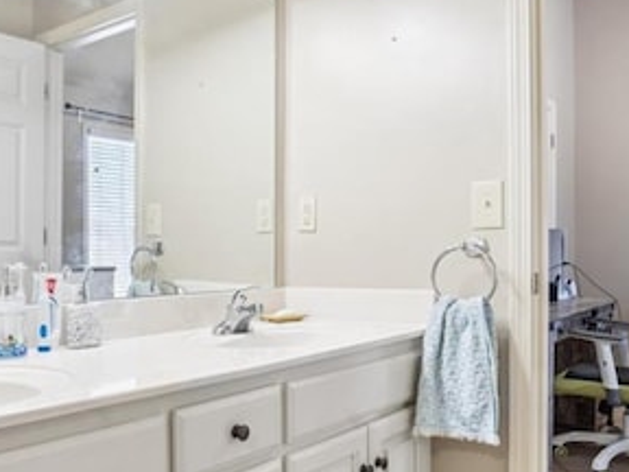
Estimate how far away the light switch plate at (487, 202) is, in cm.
172.7
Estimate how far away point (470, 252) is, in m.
1.734
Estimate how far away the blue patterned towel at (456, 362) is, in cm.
164.4
